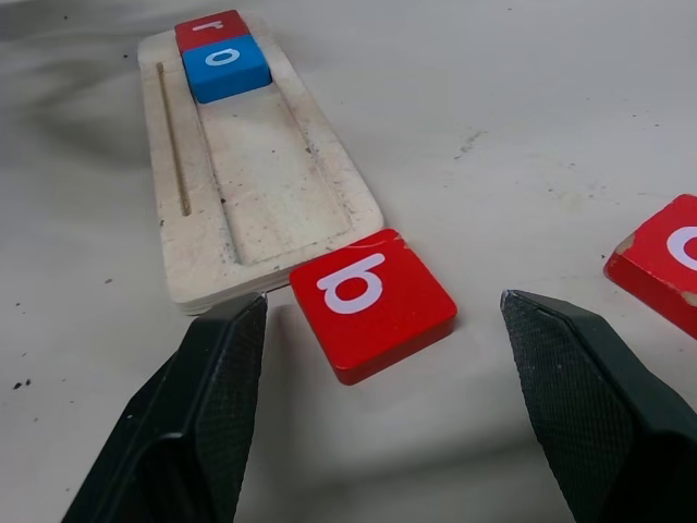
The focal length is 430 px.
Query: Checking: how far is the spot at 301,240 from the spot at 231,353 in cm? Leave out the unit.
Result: 5.2
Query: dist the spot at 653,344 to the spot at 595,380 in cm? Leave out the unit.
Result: 3.8
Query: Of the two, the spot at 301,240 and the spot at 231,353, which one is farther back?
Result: spot at 301,240
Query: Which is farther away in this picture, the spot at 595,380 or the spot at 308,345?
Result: spot at 308,345
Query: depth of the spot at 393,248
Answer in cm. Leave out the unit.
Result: 10.9
